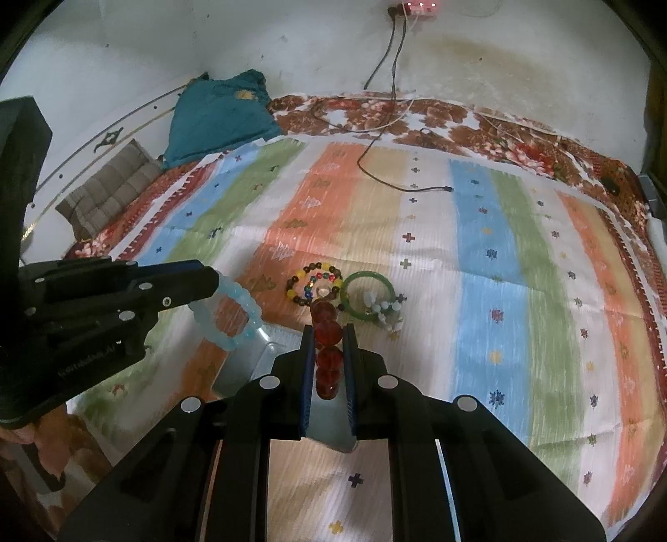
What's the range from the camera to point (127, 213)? Approximately 54.1 centimetres.
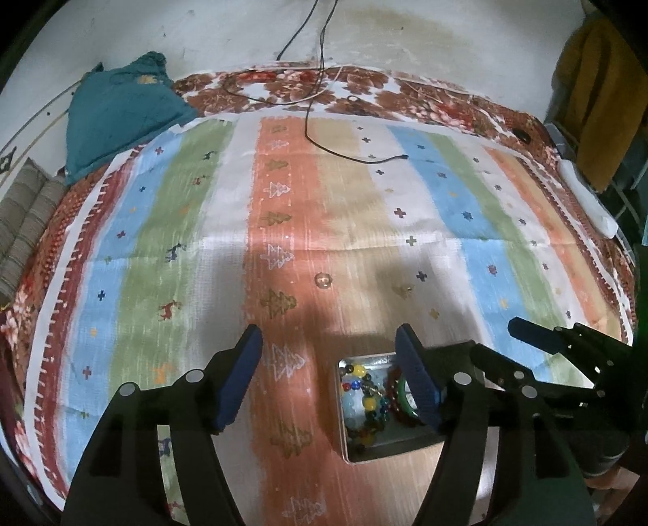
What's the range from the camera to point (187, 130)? Approximately 46.4 centimetres.
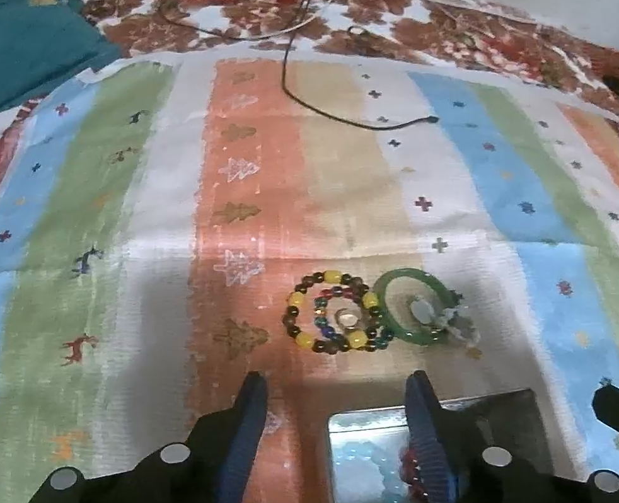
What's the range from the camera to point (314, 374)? Approximately 27.8 centimetres.
